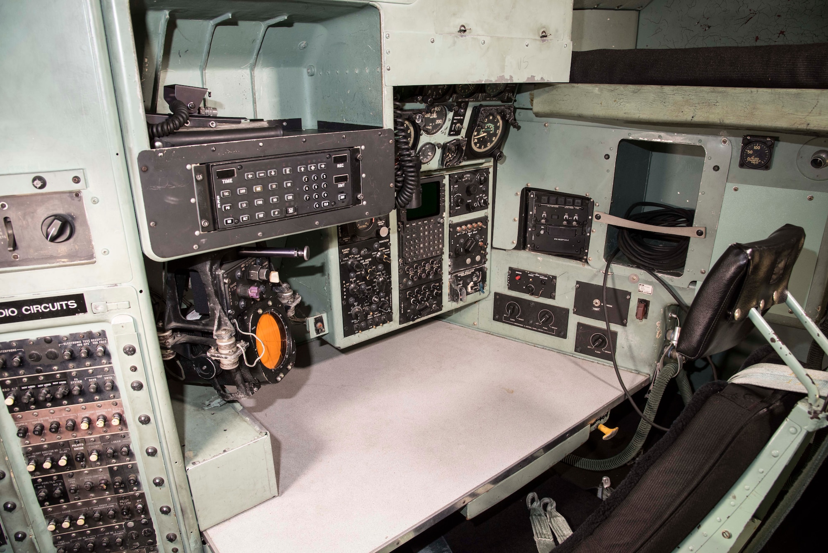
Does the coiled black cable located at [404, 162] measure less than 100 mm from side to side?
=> Yes.
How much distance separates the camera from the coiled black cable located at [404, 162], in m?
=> Approximately 1.440 m.
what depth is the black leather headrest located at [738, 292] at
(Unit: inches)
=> Approximately 40.4 in.
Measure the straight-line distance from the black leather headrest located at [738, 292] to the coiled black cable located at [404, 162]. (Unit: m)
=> Approximately 0.683 m.
